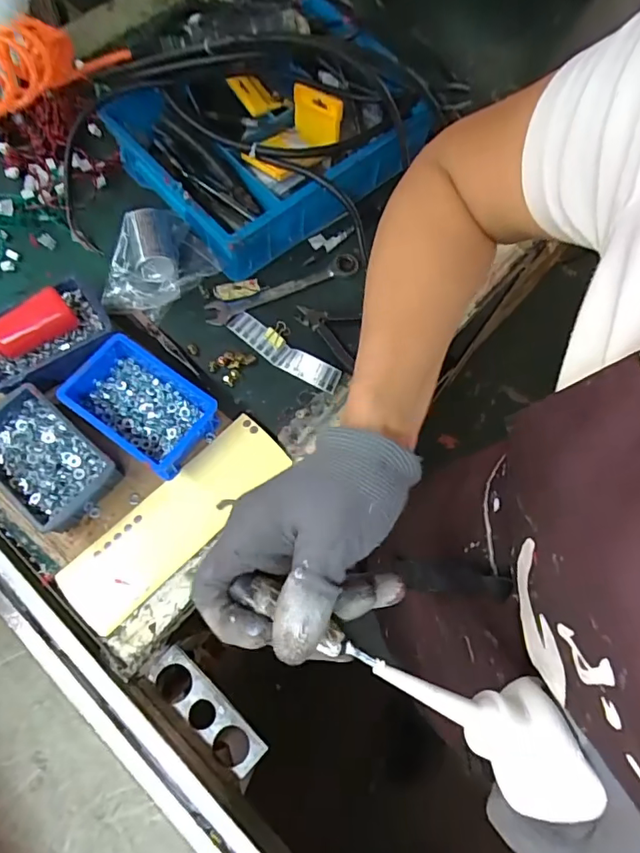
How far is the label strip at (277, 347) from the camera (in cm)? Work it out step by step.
Opposite edges: (229, 321), (337, 387)
True size across the line of sight ≈ 15.2 cm
Size in the image = √((337 − 229)² + (387 − 321)²) = 127 px
Focal length ≈ 510 px
Distance from the camera = focal length × true size / size in the image = 510 × 15.2 / 127 = 61.0 cm
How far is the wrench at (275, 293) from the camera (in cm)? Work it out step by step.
Opposite edges: (206, 318), (359, 262)
True size across the line of sight ≈ 20.9 cm
Size in the image = √((359 − 206)² + (318 − 262)²) = 163 px
Distance from the camera = focal length × true size / size in the image = 510 × 20.9 / 163 = 65.4 cm
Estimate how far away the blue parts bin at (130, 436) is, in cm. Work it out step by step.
Opposite edges: (84, 363), (196, 445)
True size across the line of sight ≈ 15.3 cm
Size in the image = √((196 − 84)² + (445 − 363)²) = 139 px
Distance from the camera = focal length × true size / size in the image = 510 × 15.3 / 139 = 56.1 cm
